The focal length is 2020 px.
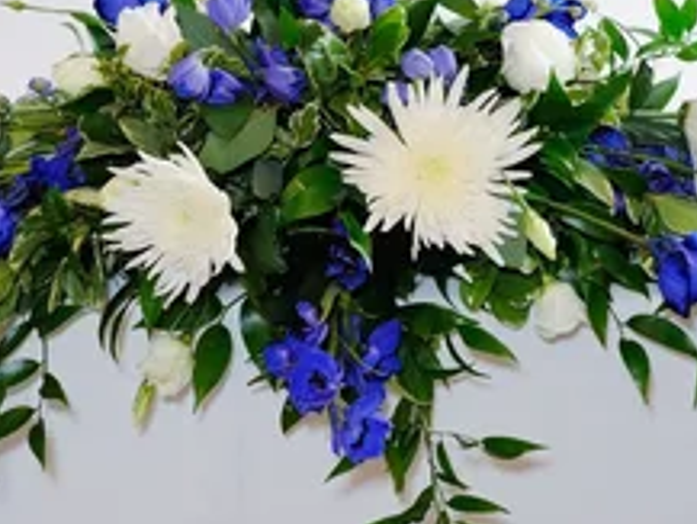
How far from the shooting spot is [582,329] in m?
0.95

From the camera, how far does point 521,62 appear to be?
881 millimetres

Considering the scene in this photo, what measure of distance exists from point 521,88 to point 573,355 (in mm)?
143

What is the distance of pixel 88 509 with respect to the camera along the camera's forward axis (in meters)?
0.98

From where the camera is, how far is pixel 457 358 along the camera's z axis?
88 cm

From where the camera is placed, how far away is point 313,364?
33.0 inches

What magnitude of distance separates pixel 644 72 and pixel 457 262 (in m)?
0.13

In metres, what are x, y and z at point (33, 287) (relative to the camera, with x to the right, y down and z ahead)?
(-0.14, 0.01, 0.90)

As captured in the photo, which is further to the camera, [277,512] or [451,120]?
[277,512]

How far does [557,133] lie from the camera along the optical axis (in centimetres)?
89

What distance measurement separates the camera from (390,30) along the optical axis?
0.86m

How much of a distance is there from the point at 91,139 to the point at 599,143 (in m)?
0.23

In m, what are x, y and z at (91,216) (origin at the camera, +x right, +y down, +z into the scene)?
(-0.11, -0.02, 0.89)

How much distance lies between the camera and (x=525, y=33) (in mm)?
885

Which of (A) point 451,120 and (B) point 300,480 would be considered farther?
(B) point 300,480

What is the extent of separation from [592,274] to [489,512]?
13cm

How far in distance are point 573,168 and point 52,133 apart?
24cm

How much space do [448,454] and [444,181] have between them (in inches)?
6.6

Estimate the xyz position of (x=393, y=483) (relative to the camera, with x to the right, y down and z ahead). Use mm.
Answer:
(21, 101, 923)

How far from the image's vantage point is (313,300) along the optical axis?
0.88 metres
